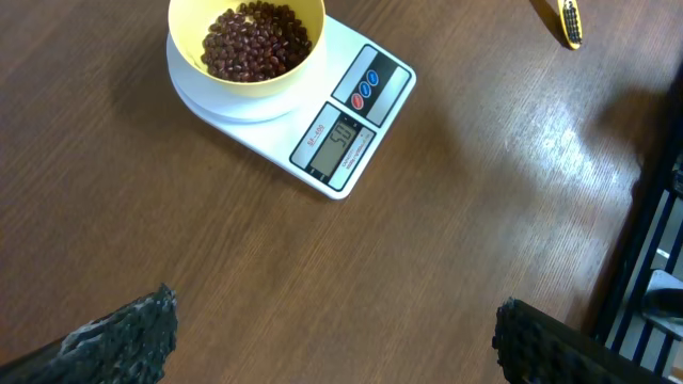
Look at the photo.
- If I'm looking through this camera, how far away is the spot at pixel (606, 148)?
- 36.0 centimeters
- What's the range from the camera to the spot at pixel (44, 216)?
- 30.7 centimeters
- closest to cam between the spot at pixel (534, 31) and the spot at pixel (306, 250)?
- the spot at pixel (306, 250)
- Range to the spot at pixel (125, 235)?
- 30.9 centimeters
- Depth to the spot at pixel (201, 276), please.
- 30.6 centimeters
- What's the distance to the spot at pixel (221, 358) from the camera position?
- 29.3 centimeters
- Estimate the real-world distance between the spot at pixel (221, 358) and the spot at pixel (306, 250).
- 11.6 centimeters
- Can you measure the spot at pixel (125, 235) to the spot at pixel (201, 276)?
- 7.9 centimeters
